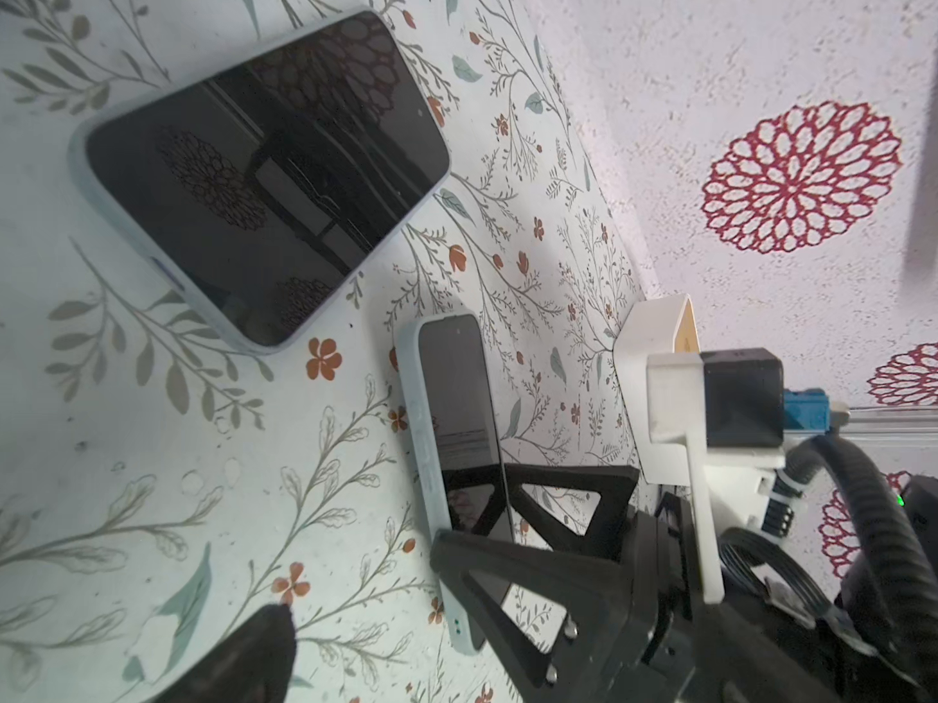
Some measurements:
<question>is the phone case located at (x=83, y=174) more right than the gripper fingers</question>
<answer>No.</answer>
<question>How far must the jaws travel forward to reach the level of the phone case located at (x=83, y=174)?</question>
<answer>6.4cm.</answer>
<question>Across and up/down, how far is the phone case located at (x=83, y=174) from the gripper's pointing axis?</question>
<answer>Left: 10.6cm, up: 8.3cm.</answer>
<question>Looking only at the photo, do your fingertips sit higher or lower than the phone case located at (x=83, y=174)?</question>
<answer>Lower.</answer>
